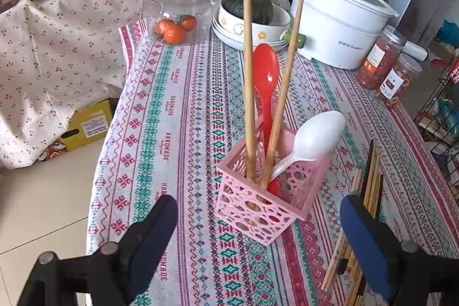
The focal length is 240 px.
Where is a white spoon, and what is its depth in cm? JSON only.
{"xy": [318, 135], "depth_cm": 20.1}
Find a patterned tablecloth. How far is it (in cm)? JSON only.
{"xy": [198, 131], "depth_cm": 31.7}
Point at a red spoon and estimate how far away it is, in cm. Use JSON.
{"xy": [267, 83], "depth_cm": 21.4}
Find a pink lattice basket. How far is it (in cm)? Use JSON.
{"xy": [269, 198], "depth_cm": 17.1}
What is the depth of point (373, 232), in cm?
8.0
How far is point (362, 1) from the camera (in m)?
0.378
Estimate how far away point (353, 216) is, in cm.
9.6
